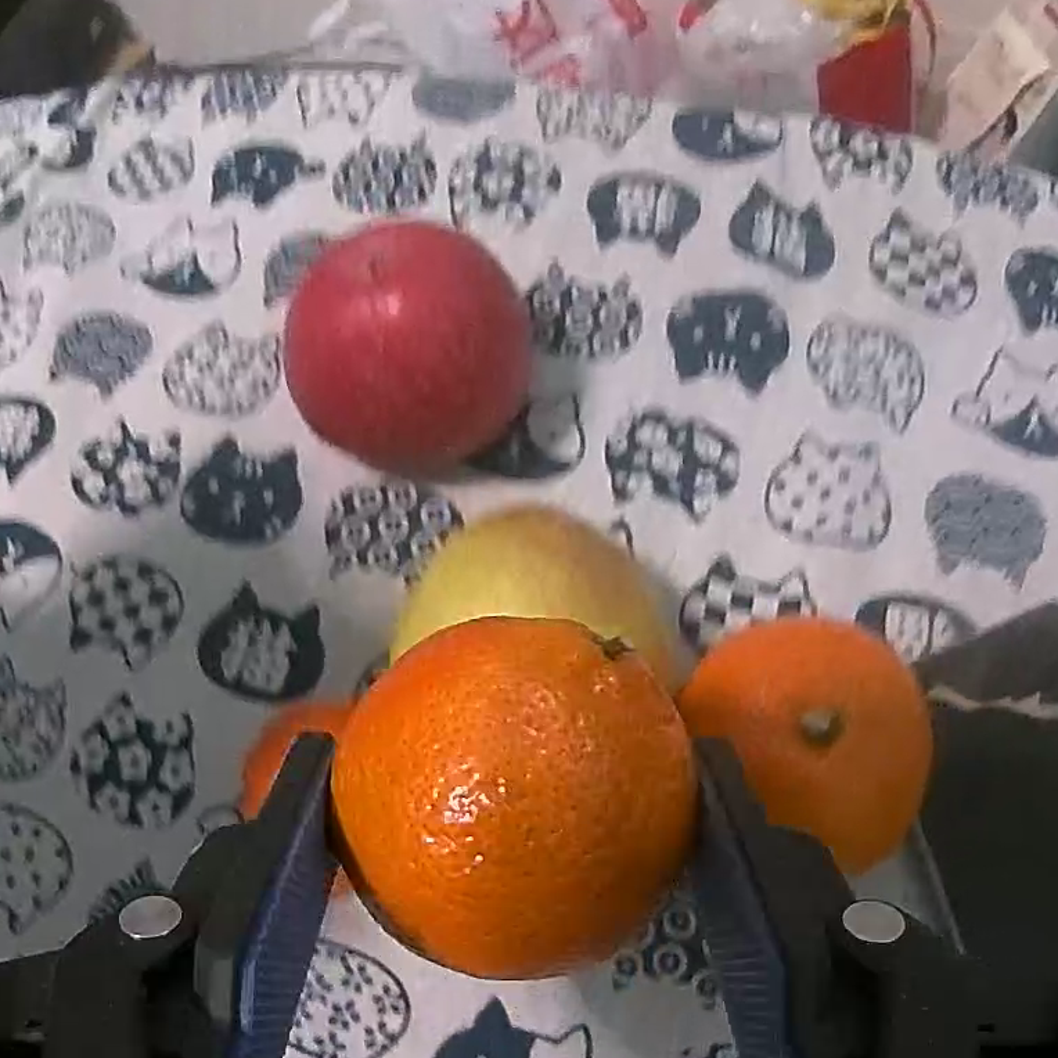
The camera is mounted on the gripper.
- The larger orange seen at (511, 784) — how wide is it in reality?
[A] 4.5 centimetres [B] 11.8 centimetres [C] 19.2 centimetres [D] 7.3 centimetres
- A
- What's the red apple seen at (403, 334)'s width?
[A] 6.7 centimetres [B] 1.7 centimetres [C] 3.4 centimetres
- A
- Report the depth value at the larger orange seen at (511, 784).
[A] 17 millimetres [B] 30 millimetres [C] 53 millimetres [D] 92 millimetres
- D
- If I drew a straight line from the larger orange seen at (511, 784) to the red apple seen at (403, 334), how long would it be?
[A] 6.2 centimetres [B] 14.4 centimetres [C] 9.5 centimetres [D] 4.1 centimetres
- B
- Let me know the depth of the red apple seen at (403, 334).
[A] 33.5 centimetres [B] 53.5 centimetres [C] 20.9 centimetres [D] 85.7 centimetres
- C
